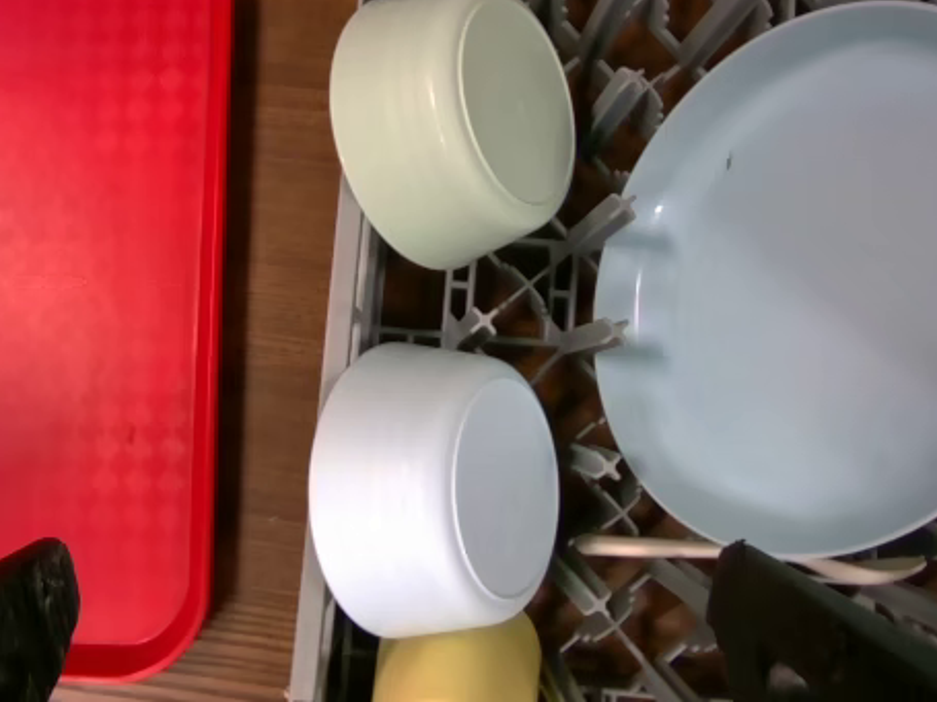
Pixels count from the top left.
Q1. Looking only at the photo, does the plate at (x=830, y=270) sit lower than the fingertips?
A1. no

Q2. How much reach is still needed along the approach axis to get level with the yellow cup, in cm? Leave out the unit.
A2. 10.8

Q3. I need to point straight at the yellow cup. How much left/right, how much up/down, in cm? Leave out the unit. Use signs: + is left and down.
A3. [-2.1, 15.5]

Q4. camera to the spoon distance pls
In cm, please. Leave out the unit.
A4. 31.1

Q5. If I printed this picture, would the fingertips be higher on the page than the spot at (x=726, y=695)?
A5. yes

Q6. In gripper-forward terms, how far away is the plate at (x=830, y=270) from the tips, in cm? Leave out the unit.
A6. 15.2

